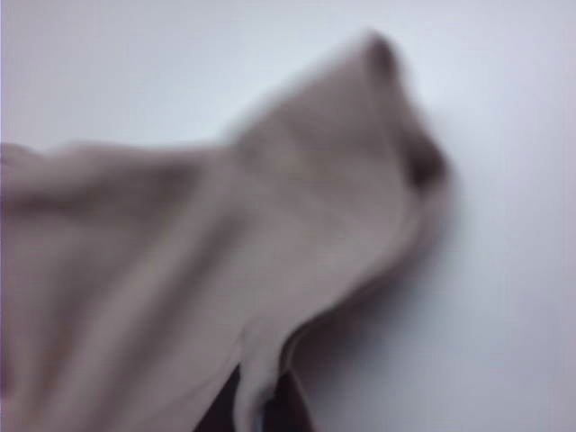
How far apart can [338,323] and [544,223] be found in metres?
0.06

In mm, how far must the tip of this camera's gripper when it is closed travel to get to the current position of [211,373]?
37

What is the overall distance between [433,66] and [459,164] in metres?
0.03

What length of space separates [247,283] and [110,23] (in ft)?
0.45

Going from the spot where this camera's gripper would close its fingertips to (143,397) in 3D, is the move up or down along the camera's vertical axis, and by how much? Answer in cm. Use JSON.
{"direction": "down", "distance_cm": 2.3}

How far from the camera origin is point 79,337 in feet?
0.48

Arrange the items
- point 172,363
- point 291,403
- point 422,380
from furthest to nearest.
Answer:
1. point 172,363
2. point 422,380
3. point 291,403

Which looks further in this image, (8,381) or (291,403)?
(8,381)

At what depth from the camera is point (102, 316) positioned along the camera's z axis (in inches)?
5.70

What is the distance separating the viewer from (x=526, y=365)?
0.336ft

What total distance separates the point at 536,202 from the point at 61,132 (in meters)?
0.18

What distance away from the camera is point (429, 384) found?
0.362 ft

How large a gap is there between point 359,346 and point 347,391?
1.3cm

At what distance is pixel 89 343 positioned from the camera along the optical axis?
0.14 metres

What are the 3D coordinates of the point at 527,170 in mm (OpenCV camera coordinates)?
(62, -12, 108)

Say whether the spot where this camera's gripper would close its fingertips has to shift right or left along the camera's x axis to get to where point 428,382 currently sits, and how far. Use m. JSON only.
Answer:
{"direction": "right", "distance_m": 0.045}

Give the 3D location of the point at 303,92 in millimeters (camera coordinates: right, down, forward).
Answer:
(3, -38, 128)

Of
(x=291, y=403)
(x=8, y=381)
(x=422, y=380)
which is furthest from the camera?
(x=8, y=381)

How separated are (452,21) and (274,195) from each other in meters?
0.07

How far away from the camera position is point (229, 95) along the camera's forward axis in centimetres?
15.1

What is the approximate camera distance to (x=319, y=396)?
0.12m

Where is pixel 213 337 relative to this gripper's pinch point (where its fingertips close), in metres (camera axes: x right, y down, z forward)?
(-0.016, 0.001, 0.032)

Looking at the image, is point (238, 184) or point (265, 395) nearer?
point (265, 395)

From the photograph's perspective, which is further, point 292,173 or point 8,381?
point 8,381

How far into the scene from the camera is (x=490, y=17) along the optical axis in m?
0.12

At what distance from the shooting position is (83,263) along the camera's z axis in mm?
152

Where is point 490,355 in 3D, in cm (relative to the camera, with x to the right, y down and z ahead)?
(5.1, 3.6, 10.6)
